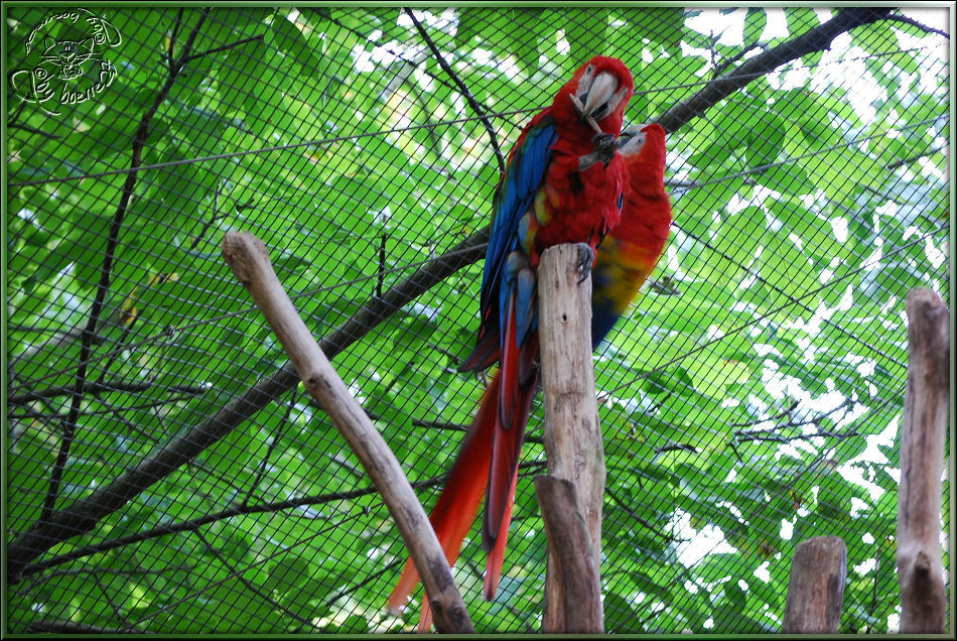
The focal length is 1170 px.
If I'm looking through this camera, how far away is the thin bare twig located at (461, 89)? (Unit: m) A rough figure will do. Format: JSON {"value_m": 1.98}
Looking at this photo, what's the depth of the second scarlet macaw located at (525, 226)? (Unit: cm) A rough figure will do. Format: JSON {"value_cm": 186}
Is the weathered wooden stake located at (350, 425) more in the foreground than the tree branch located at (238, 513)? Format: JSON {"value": true}
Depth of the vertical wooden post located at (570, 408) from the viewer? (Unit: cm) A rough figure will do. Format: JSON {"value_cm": 151}
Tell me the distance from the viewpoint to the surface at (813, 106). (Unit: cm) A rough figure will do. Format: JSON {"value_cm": 226}
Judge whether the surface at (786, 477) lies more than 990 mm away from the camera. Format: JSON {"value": true}
